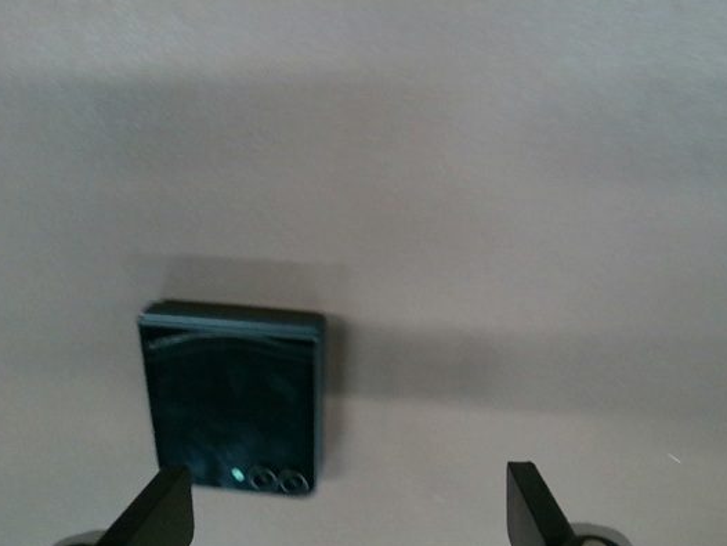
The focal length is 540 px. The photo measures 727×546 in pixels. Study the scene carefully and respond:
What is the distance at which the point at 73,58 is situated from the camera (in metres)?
0.19

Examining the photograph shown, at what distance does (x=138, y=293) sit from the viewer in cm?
22.3

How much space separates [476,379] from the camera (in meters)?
0.22

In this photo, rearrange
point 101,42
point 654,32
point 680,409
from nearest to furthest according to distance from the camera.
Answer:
point 654,32 < point 101,42 < point 680,409

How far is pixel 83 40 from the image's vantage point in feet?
0.62

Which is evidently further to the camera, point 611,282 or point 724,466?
point 724,466

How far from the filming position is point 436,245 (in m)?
0.20

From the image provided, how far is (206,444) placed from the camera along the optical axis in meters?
0.22

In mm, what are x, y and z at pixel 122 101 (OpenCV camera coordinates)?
(-87, -62, 196)

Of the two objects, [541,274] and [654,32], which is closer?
[654,32]

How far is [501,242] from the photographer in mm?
198

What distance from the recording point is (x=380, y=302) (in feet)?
0.70

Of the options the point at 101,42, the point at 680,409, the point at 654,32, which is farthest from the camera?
the point at 680,409

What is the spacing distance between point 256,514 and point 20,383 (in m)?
0.12

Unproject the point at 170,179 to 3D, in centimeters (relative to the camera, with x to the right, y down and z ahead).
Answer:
(-7.2, -3.5, 20.4)

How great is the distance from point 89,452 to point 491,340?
0.638ft

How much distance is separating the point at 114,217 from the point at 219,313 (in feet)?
0.18

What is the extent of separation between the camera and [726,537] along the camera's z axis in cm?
23.2

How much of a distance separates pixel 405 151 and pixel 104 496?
0.22 m

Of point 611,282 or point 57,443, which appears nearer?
point 611,282

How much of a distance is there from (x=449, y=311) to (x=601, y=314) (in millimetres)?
59

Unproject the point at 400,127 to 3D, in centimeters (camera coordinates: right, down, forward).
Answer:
(1.3, -5.1, 18.9)

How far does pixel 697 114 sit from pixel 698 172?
2.0cm
